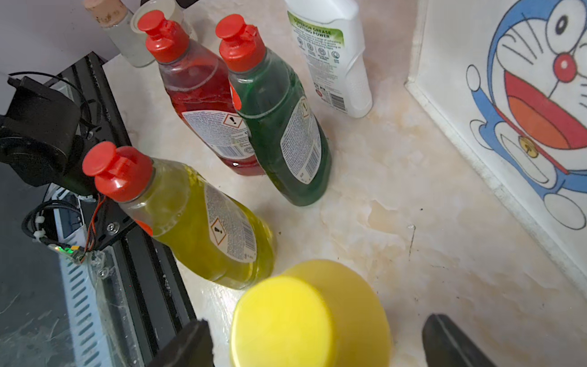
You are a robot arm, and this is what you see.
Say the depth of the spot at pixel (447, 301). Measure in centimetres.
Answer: 27.7
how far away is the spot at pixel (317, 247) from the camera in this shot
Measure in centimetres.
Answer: 33.5
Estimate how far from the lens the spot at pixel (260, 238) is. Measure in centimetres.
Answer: 32.7
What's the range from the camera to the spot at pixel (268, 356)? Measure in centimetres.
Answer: 7.7
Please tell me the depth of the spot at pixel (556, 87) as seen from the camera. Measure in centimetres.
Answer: 17.8
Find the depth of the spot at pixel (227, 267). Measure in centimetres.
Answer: 25.9
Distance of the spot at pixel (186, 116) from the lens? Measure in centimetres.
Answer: 30.2
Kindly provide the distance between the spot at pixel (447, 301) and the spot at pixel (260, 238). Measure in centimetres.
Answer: 19.1
